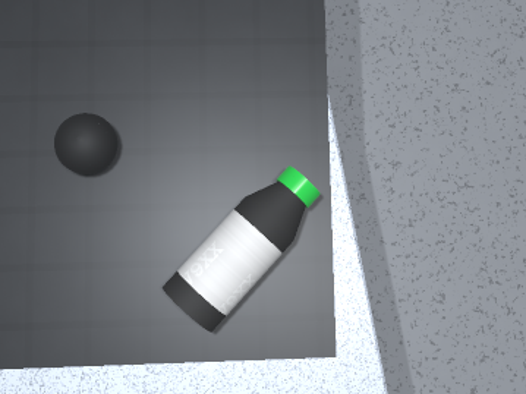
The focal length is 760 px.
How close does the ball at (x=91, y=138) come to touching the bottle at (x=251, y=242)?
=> 86mm
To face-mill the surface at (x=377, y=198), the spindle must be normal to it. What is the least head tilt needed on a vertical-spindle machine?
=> 0°
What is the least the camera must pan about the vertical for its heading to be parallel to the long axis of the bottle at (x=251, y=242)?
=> 47°
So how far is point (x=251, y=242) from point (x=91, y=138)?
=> 128mm
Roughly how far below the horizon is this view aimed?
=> 84°
